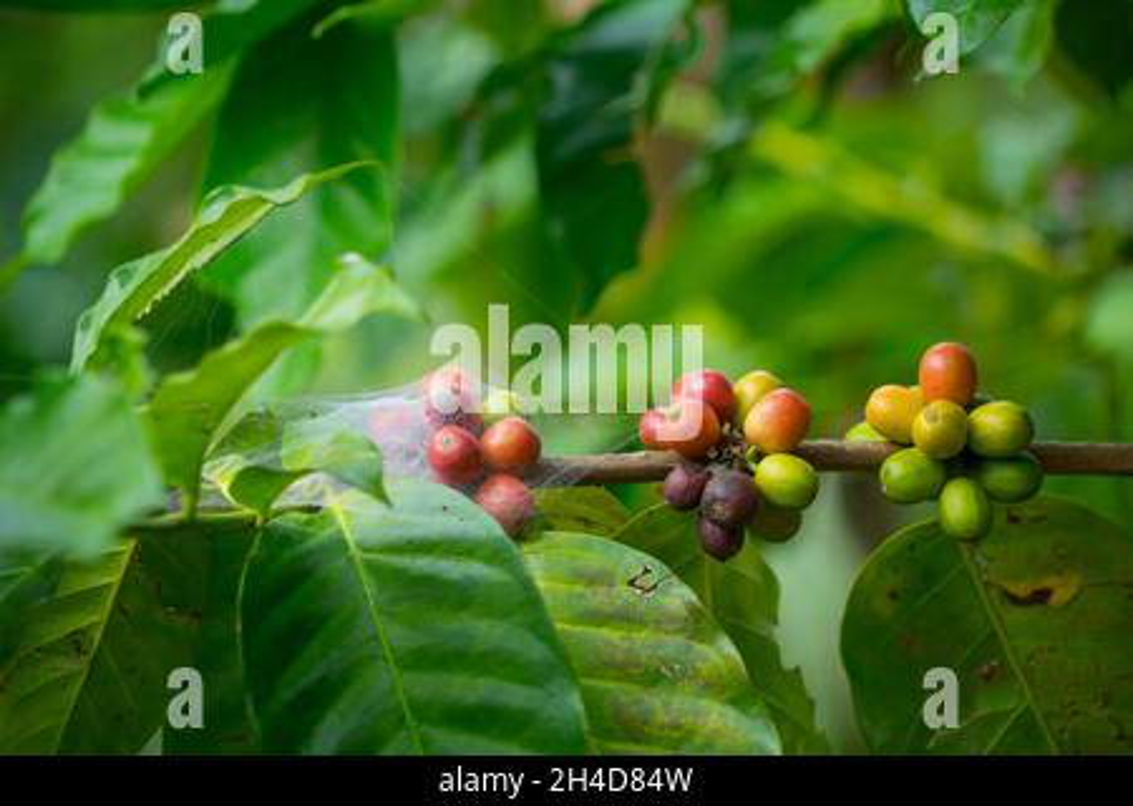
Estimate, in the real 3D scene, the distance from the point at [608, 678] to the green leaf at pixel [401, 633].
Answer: 4.9 cm
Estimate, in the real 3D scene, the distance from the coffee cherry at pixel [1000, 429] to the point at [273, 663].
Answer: 15.9 cm
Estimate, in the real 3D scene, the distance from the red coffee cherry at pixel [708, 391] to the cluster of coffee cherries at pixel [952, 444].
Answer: 5.4 cm
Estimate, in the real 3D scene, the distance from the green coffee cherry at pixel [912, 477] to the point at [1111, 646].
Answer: 7.9 cm
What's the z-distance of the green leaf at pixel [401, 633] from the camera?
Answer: 47.4 cm
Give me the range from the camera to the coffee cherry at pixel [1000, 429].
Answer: 50.3 cm
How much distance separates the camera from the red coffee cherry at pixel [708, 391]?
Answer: 51.6 cm
